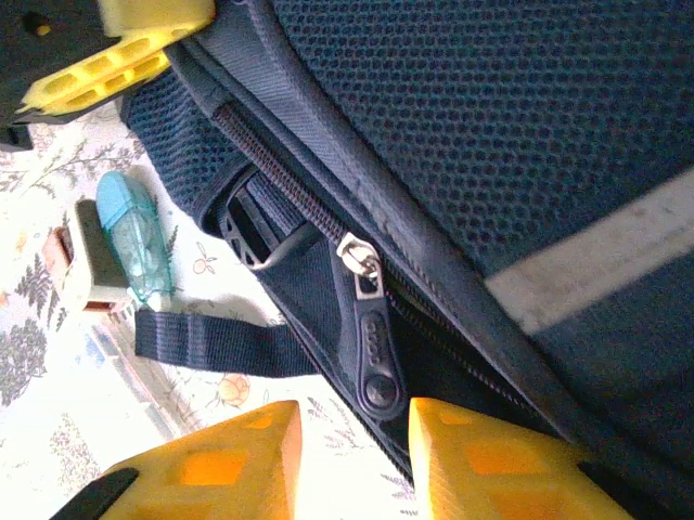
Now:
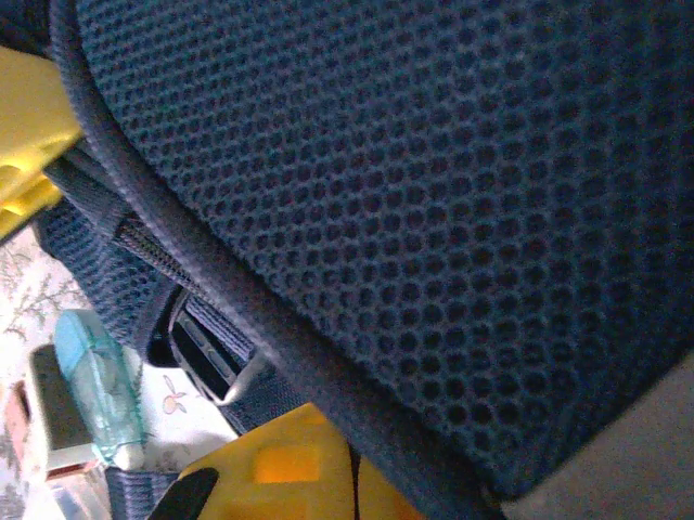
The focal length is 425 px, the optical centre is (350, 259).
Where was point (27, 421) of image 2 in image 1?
[68, 259]
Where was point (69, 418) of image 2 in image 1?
[110, 262]
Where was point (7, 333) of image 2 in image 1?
[34, 187]
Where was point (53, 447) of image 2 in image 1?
[95, 282]
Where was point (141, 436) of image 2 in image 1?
[170, 288]
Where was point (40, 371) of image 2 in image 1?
[83, 220]
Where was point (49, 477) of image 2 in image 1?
[85, 307]
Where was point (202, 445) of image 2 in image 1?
[227, 303]
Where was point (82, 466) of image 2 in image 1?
[111, 306]
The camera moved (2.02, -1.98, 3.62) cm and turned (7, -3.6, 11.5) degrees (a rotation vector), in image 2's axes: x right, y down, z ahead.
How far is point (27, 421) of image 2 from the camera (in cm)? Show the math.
Match in image 1: (68, 259)
Lens distortion: small
Corrected for the turn = (68, 259) rotated by (-7, 3.6, -11.5) degrees = (112, 362)
Shift in x = 112 − 27 = 85 px
Pixels from centre = 112 − 350 = -238 px
Depth = (focal length × move right − pixels from centre × move ahead) ÷ shift = (425 × 2.02 − (-238) × 3.62) ÷ 85 = (858.5 − (-861.56)) ÷ 85 = 1720.06 ÷ 85 = 20.2 cm
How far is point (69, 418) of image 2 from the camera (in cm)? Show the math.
Match in image 1: (110, 262)
Lens distortion: small
Corrected for the turn = (110, 262) rotated by (-7, 3.6, -11.5) degrees = (151, 358)
Shift in x = 151 − 69 = 82 px
Pixels from centre = 151 − 350 = -199 px
Depth = (focal length × move right − pixels from centre × move ahead) ÷ shift = (425 × 2.02 − (-199) × 3.62) ÷ 82 = (858.5 − (-720.38)) ÷ 82 = 1578.88 ÷ 82 = 19.3 cm
